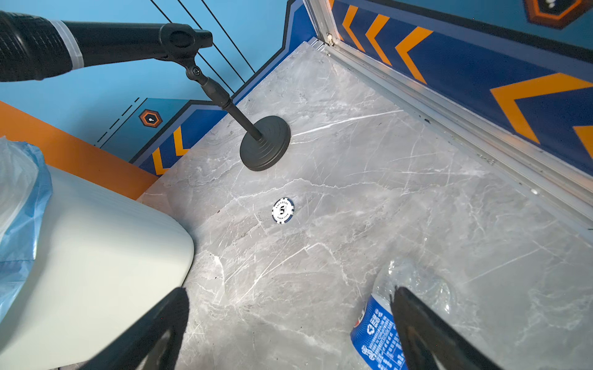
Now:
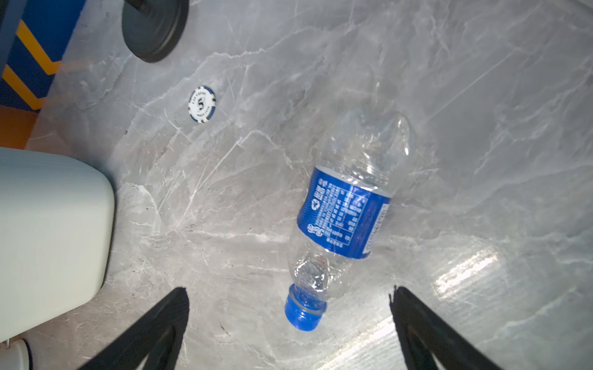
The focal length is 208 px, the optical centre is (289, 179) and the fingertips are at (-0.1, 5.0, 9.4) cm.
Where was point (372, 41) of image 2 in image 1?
[422, 206]
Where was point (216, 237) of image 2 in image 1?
[268, 325]
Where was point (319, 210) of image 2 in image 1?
[374, 336]
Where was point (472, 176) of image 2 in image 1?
[513, 346]
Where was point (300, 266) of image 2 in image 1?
out of view
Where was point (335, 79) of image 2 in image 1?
[391, 224]
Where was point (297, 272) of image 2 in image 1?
out of view
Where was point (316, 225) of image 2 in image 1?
[370, 348]
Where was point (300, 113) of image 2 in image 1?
[359, 241]
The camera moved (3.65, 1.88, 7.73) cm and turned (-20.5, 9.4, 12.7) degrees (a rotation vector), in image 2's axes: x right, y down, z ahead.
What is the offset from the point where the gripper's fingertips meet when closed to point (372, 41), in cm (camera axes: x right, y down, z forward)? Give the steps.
Match in image 1: (422, 206)
Lens distortion: small, but non-square pixels can throw off triangulation
Depth by eye ≈ 17.3 cm
Right of the camera ≈ 6.9 cm
Down from the camera ≈ -10.8 cm
From the fingertips = (right, down, depth) − fingertips = (6.9, -10.8, 17.3) − (-0.1, 5.0, 9.4) = (7.0, -15.8, 7.9) cm
Would closing now pinch that exact spot? no
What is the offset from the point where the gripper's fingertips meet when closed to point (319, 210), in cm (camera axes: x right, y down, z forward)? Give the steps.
Match in image 1: (374, 336)
Lens distortion: small
Without the rotation = (374, 336) rotated by (20.5, -9.4, -12.7) degrees = (345, 223)
Shift in x = 345 − 319 = 26 px
Pixels from centre = 345 − 289 = 56 px
Depth = (focal length × move right − pixels from centre × move ahead) ÷ shift = (208 × 3.65 − 56 × 7.73) ÷ 26 = (759.2 − 432.88) ÷ 26 = 326.32 ÷ 26 = 12.6 cm
Right of the camera ≈ 1.8 cm
Down from the camera ≈ 1.7 cm
From the fingertips = (right, down, depth) − fingertips = (1.8, 1.7, 12.6) − (-0.1, 5.0, 9.4) = (1.9, -3.3, 3.2) cm
Would closing now pinch that exact spot? no
